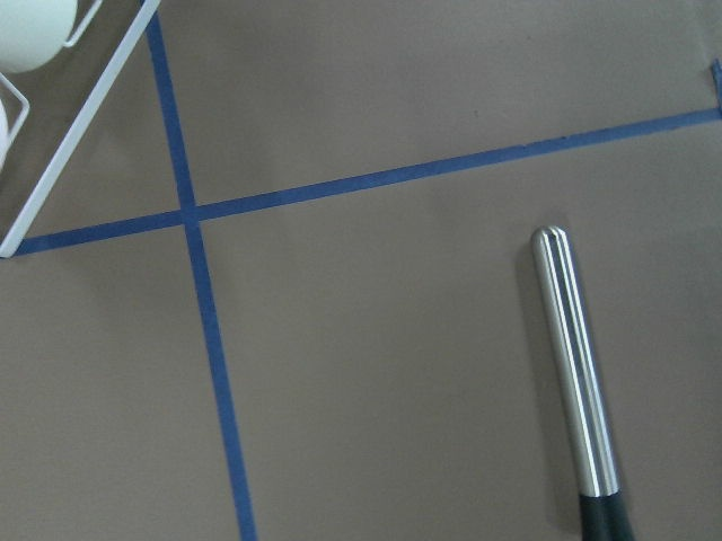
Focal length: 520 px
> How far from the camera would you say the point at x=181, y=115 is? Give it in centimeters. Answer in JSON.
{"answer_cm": 34.3}
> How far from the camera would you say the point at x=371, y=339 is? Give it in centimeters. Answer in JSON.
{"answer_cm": 34.5}
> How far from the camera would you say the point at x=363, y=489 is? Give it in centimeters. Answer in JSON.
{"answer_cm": 33.5}
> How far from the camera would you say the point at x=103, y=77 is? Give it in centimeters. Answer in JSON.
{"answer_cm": 33.6}
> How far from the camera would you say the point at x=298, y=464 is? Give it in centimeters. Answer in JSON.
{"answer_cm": 33.2}
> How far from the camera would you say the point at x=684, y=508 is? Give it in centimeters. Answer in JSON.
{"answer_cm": 36.1}
